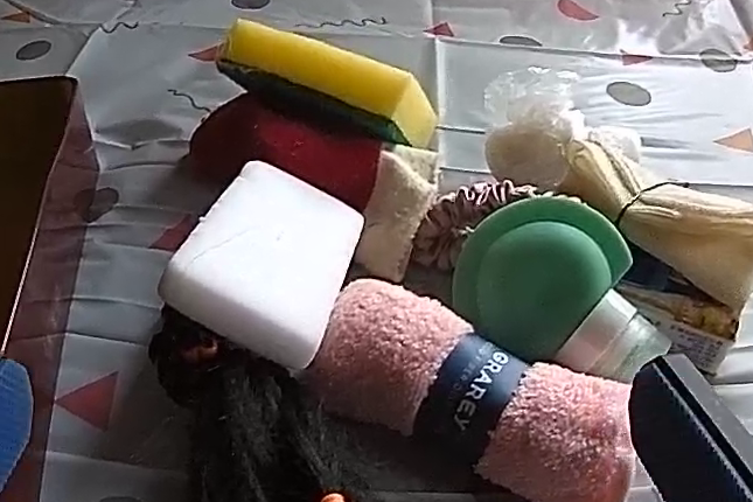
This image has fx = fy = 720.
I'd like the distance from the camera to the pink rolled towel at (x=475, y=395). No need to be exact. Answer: 22 centimeters
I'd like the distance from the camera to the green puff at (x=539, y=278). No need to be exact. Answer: 26 centimeters
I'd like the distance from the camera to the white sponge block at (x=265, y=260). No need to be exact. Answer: 25 centimeters
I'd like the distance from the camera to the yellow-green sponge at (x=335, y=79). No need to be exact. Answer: 34 centimeters
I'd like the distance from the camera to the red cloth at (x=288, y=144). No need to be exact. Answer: 33 centimeters
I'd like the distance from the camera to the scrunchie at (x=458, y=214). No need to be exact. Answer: 31 centimeters
